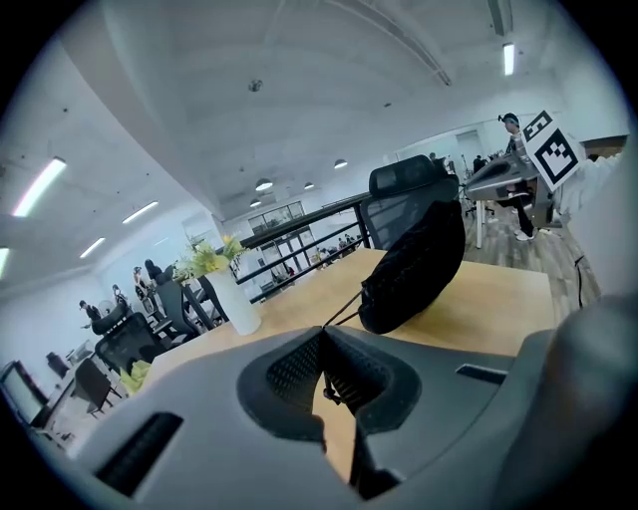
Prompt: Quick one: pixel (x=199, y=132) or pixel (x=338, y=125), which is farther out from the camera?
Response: pixel (x=338, y=125)

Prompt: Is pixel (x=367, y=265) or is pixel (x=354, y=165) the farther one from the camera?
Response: pixel (x=354, y=165)

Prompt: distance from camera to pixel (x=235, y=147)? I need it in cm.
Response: 287 centimetres

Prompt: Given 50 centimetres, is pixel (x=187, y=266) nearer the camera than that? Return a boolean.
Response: true

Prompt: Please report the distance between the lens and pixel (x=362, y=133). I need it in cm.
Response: 400 centimetres

